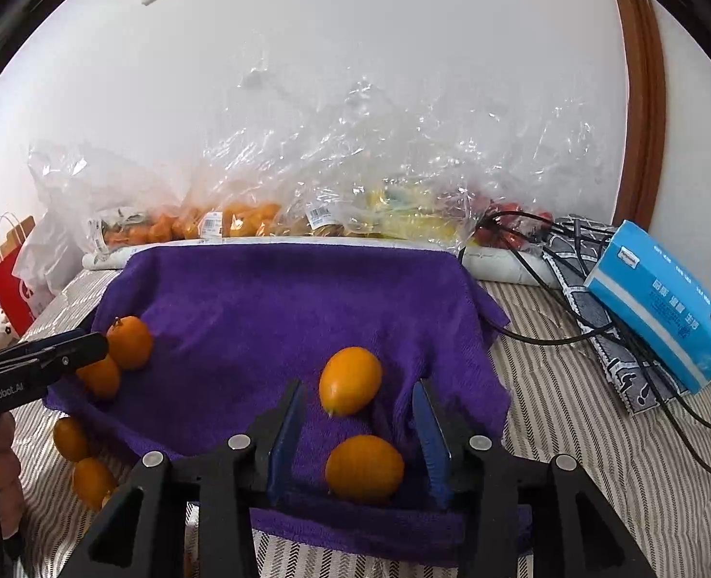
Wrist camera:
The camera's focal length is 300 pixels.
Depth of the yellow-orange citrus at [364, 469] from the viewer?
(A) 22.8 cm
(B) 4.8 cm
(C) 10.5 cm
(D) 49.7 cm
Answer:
(C) 10.5 cm
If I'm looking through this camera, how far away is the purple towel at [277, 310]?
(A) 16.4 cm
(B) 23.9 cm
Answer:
(B) 23.9 cm
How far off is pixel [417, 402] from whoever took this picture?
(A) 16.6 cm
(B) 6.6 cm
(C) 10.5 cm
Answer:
(C) 10.5 cm
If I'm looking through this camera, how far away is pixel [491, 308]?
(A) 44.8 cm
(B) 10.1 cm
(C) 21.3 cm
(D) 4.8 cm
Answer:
(C) 21.3 cm
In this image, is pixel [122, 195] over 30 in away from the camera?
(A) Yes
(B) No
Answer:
(B) No
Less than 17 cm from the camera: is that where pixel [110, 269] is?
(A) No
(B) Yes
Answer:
(A) No
